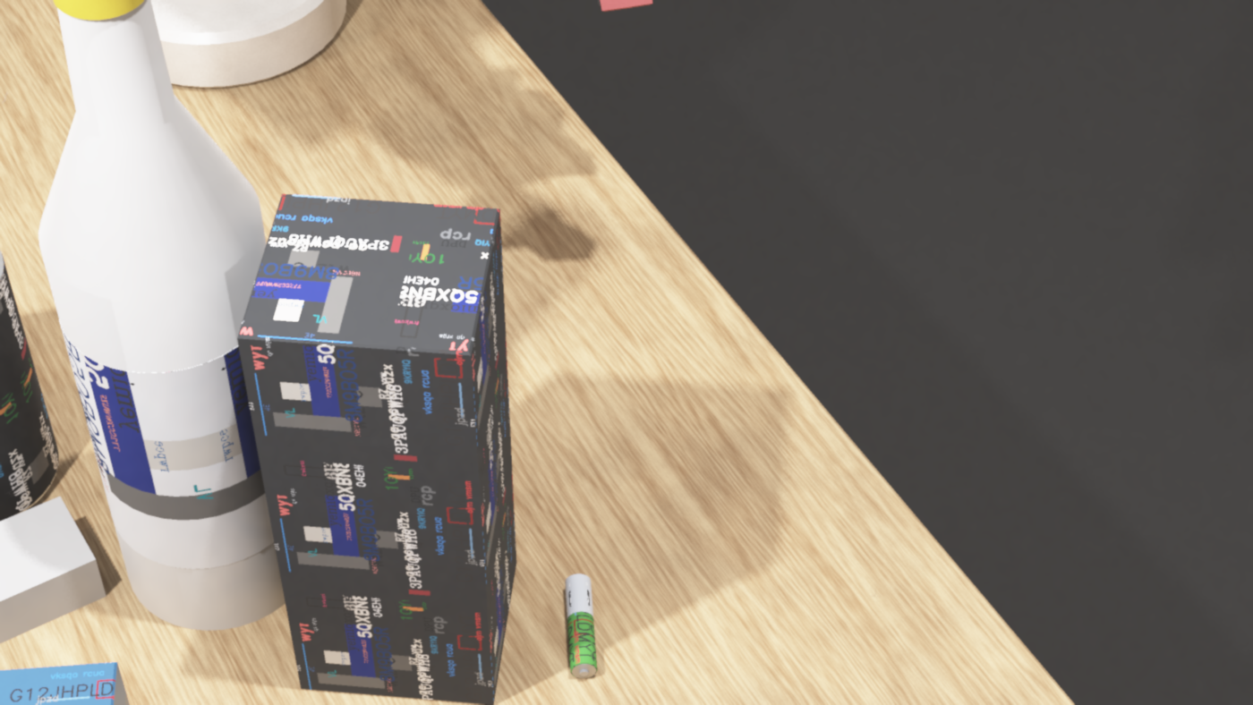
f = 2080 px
Which object lies further away from the lens, the battery at 581,626 or the surface at 1027,352?
Answer:
surface at 1027,352
The box at 386,442 — depth (inches)?
Answer:
27.4
i need the depth for the surface at 168,341
(Unit: inches)
Answer:
27.9
Could you tell me how far apart the battery at 581,626 and the surface at 54,101 really are (inches)?
Answer:
17.0
